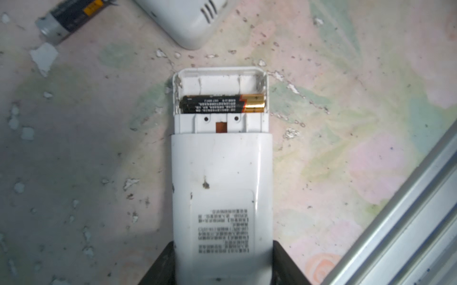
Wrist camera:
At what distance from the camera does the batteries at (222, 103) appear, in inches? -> 3.3 inches.
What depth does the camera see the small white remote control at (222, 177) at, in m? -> 0.081 metres.
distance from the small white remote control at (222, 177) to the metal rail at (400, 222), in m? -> 0.145 metres.
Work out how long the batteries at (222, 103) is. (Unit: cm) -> 4.6 centimetres.
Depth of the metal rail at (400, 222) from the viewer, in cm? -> 12.1 centimetres.
